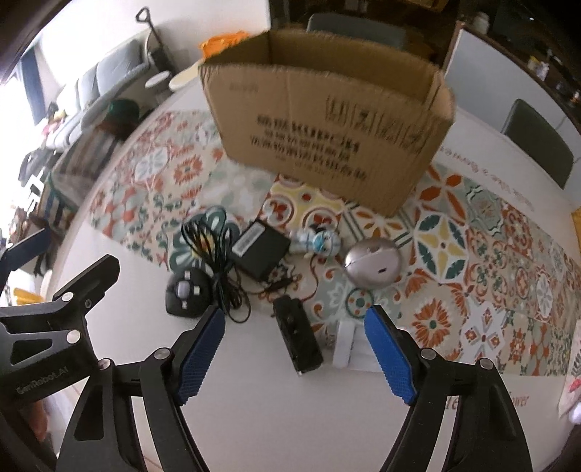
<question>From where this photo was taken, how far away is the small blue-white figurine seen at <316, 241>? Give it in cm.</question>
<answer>Roughly 21.5 cm from the viewpoint.</answer>
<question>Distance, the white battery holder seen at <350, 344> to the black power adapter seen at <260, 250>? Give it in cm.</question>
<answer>Just about 12.1 cm.</answer>
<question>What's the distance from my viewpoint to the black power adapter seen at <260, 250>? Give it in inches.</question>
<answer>Roughly 8.2 in from the viewpoint.</answer>
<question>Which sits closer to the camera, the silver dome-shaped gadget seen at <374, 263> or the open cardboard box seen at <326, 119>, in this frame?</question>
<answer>The nearer one is the open cardboard box.</answer>
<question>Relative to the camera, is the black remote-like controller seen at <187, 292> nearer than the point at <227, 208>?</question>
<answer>yep</answer>
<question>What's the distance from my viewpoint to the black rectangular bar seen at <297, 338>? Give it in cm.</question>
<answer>18.3 cm or so.</answer>
